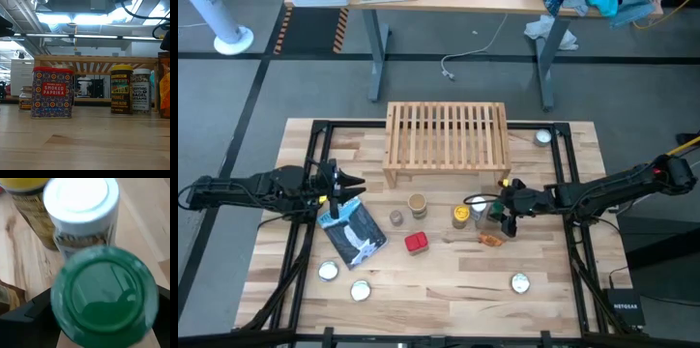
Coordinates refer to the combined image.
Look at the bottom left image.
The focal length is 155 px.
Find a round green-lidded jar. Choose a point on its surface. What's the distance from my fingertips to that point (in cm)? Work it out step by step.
Where the fingertips would meet: at (106, 289), depth ≈ 10.9 cm
Round green-lidded jar: at (104, 294), depth ≈ 6.5 cm
Forward = object depth − fingertip depth = 6.5 − 10.9 = -4.4 cm
Right of the fingertips ≈ -0.5 cm
Down from the fingertips ≈ -0.5 cm
Straight-line distance = √(forward² + right² + down²) = √((-4.4)² + (-0.5)² + (-0.5)²) = 4.5 cm
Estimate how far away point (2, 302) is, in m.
0.14
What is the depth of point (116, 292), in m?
0.07
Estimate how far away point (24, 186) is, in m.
0.11
